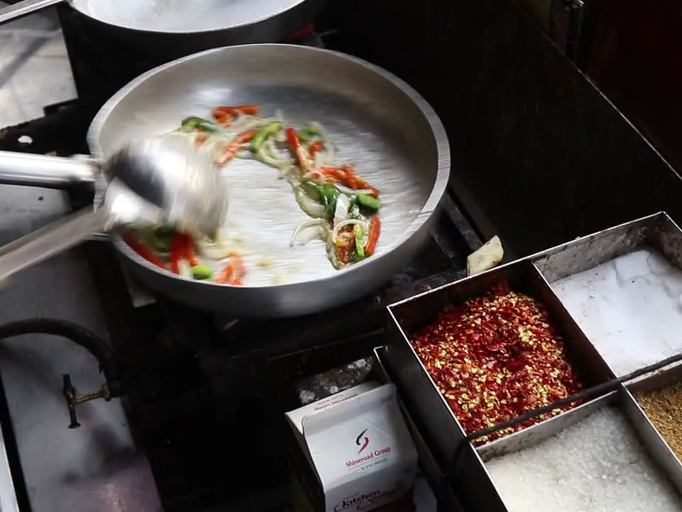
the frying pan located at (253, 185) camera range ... 109.7 centimeters
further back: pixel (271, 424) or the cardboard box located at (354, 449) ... pixel (271, 424)
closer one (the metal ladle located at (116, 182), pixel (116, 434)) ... the metal ladle located at (116, 182)
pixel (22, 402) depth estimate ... 112.6 centimeters
